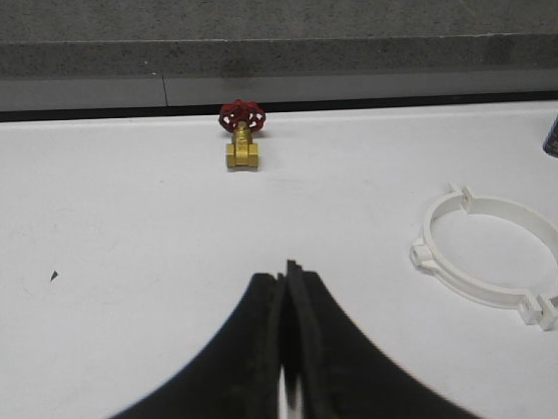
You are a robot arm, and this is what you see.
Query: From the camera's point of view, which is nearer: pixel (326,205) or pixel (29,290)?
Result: Pixel (29,290).
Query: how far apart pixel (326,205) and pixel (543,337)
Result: 0.214m.
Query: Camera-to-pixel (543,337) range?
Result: 0.387m.
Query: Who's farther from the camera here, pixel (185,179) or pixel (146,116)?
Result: Pixel (146,116).
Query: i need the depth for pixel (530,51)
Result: 0.555m.
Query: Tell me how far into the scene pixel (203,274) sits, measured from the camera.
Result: 0.425m.
